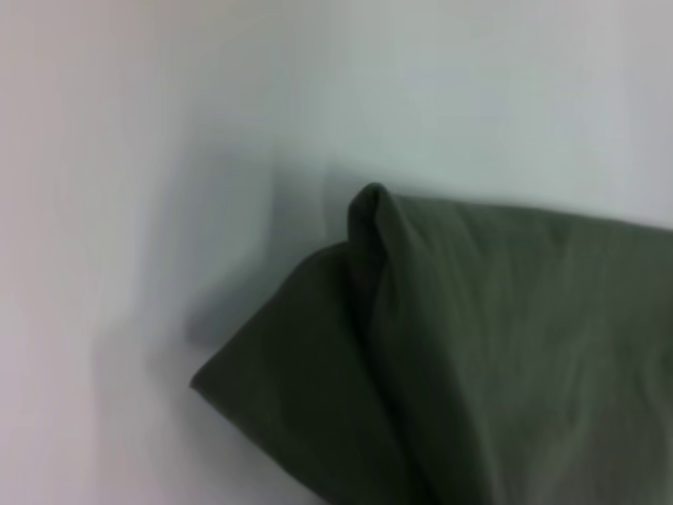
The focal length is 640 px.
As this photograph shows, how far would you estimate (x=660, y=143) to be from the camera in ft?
1.563

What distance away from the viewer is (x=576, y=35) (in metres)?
0.384

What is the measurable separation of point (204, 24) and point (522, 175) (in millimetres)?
191

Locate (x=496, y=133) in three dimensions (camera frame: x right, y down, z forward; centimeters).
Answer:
(8.2, -6.0, 31.4)

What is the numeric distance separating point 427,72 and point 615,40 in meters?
0.218

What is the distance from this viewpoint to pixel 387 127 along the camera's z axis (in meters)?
0.257

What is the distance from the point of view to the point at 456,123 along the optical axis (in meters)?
0.290

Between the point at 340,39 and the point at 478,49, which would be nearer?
the point at 340,39

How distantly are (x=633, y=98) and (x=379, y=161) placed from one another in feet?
0.911

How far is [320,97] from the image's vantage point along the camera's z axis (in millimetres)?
231

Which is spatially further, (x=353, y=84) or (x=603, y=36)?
(x=603, y=36)

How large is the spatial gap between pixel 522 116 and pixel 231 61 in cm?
18.2

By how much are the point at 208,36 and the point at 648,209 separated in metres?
0.362

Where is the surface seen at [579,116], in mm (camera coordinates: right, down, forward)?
(147, -82, 380)

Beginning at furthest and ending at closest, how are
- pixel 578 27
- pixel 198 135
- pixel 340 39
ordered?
pixel 578 27
pixel 340 39
pixel 198 135

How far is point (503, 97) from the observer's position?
0.320 m

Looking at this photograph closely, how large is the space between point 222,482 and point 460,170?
170 millimetres

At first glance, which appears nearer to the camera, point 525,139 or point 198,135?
point 198,135

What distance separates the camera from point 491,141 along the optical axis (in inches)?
12.21

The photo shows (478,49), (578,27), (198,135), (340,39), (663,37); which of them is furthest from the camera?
(663,37)

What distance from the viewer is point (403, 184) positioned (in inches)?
10.33

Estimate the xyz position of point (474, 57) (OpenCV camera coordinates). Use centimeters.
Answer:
(6.8, -9.4, 30.4)

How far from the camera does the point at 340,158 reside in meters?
0.237
